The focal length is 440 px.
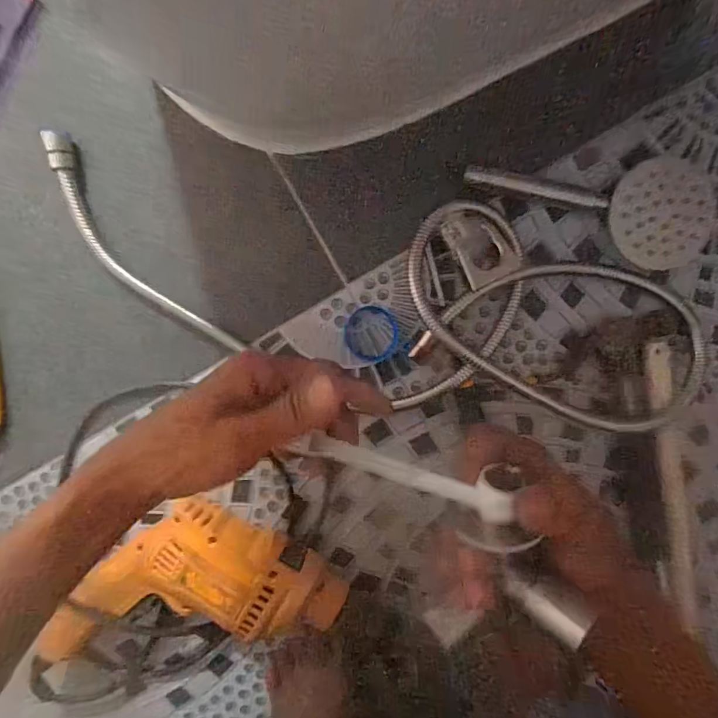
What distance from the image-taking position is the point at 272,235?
0.40m

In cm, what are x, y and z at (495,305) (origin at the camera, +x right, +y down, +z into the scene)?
(12.3, -4.8, 40.2)

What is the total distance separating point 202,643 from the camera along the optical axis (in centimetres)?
43.9

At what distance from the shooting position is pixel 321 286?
404 mm

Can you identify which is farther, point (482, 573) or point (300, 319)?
point (300, 319)

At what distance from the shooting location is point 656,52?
15.21 inches

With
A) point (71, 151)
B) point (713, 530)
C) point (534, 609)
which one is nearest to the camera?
point (534, 609)

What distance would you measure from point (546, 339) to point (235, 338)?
0.937 feet

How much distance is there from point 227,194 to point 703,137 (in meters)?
0.42

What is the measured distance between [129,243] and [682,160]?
0.49 m

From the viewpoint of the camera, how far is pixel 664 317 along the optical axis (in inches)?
15.52

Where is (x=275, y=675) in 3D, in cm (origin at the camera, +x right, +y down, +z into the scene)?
(-8.1, 30.7, 43.0)

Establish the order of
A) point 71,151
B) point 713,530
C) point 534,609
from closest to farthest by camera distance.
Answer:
point 534,609 < point 71,151 < point 713,530

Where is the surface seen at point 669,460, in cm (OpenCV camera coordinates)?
(28.7, 9.4, 41.0)

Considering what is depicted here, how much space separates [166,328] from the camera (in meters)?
0.39

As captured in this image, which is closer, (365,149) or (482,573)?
(482,573)

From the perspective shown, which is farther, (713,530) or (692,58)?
(713,530)

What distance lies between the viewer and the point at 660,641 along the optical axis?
415 millimetres

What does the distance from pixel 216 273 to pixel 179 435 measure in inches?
9.13

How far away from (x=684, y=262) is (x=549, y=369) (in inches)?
5.79

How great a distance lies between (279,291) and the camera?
0.41m

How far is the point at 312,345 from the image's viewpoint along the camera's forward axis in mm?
406

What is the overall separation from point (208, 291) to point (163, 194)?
95 mm
